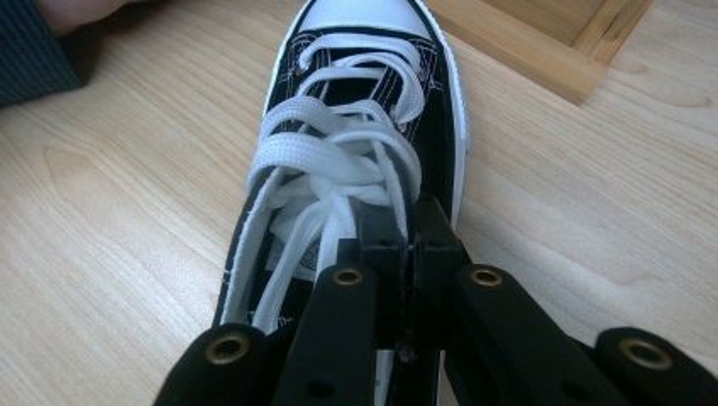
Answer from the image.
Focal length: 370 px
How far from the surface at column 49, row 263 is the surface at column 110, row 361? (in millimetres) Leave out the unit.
60

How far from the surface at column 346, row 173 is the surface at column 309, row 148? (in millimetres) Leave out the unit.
13

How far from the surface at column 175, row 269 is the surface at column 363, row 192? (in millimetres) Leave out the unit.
120

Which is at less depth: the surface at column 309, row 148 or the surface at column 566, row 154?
surface at column 309, row 148

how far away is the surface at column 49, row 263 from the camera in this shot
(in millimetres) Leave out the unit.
181

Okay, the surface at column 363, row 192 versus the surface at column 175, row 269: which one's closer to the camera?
surface at column 363, row 192

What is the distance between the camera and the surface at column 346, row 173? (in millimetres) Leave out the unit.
102

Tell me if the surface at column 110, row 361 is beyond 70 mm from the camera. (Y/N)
Y

